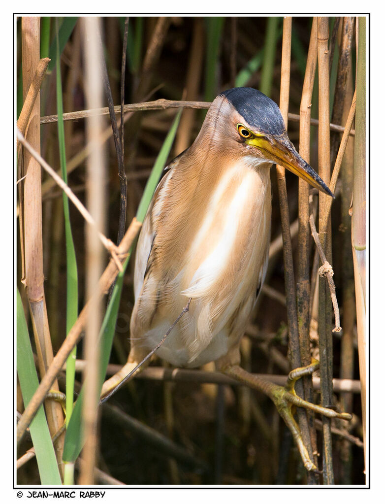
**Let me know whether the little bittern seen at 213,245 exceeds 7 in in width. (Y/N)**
N

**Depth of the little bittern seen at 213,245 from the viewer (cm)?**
The little bittern seen at 213,245 lies at roughly 45.3 cm from the camera.

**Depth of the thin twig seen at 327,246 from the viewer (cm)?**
Along the camera's viewing axis, the thin twig seen at 327,246 is 42.4 cm out.

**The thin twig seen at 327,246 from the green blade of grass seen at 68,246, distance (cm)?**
Measured in 3D, the distance from the thin twig seen at 327,246 to the green blade of grass seen at 68,246 is 14.4 cm.

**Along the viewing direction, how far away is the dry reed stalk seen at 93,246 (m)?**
The dry reed stalk seen at 93,246 is at a depth of 0.335 m.

